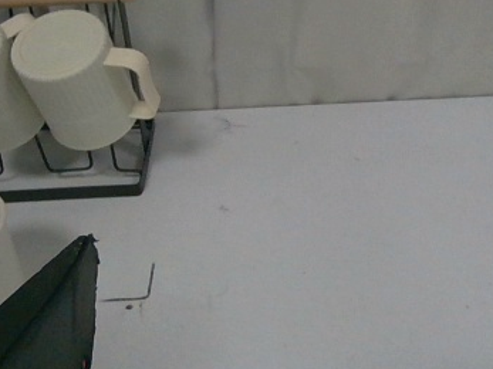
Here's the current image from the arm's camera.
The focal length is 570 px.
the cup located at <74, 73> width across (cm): 8.0
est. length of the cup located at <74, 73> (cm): 11.7
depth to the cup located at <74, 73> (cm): 42.3
